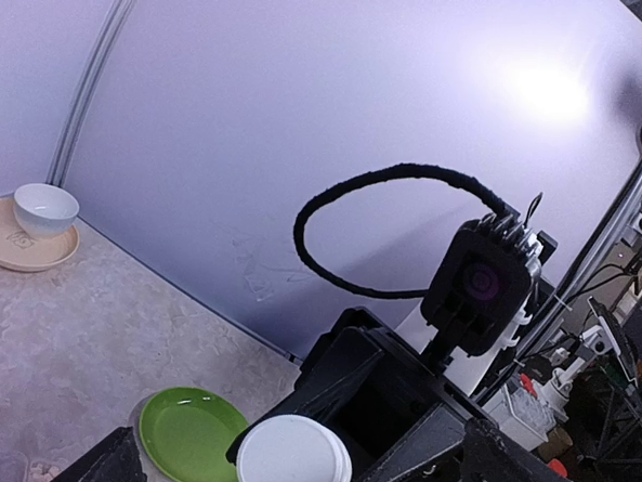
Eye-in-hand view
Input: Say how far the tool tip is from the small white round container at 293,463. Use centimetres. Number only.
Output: 0.5
